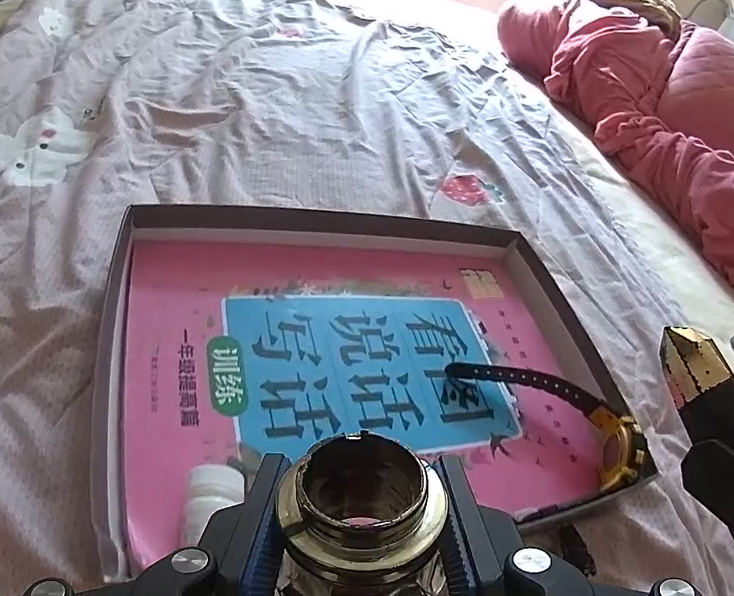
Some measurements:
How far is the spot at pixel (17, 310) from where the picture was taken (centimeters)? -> Approximately 24 centimeters.
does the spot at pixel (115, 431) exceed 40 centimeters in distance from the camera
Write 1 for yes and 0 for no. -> 0
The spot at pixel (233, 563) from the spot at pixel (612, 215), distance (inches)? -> Approximately 26 inches.
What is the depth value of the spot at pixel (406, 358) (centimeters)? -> Approximately 30 centimeters.
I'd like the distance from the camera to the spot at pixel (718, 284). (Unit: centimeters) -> Approximately 61 centimeters.
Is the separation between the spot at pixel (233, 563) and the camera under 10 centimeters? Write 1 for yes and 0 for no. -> 1
